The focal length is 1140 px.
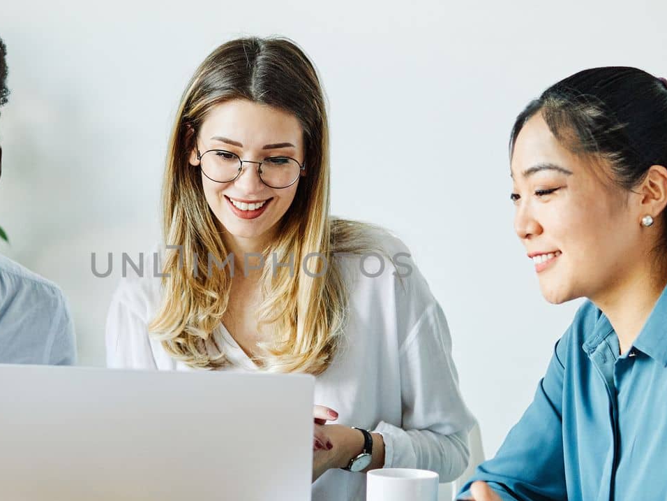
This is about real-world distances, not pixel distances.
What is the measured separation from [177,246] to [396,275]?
38 cm

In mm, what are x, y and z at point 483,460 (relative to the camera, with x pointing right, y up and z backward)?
(306, -428, -2359)

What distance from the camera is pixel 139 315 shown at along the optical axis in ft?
6.36

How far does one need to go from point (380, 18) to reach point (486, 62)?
0.29 m

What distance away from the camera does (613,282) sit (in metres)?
1.53

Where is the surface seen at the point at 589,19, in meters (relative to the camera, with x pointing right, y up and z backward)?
(0.61, 0.55, -2.77)

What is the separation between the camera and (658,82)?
60.0 inches

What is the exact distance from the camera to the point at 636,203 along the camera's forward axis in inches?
58.8

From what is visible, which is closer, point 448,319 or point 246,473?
point 246,473

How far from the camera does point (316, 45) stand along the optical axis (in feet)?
9.59

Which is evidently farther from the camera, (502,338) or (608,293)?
(502,338)

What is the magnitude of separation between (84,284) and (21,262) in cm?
19

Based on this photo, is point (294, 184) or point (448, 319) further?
point (448, 319)

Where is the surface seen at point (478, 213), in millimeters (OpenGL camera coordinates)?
(355, 91, -2849)

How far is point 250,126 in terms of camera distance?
6.10 ft

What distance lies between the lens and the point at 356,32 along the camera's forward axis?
114 inches

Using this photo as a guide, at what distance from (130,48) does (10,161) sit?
45 centimetres

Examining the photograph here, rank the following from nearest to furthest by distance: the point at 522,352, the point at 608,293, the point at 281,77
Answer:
the point at 608,293 < the point at 281,77 < the point at 522,352

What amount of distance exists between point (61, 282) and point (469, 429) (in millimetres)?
1481

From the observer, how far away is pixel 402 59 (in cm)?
287

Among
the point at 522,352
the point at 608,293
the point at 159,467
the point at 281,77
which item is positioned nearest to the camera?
the point at 159,467

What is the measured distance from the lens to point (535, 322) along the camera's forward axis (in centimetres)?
284

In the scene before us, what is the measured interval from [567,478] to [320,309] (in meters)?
0.49
